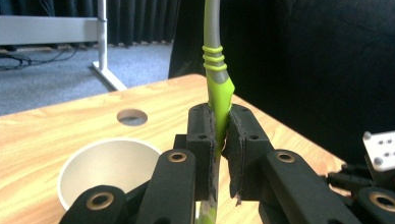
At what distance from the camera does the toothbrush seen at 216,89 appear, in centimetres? 9.9
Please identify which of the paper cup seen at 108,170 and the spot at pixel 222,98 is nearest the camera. spot at pixel 222,98
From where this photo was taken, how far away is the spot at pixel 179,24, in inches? 52.5
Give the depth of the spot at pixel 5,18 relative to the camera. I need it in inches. 46.5
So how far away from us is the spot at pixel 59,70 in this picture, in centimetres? 158.5
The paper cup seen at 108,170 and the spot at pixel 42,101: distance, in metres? 1.363
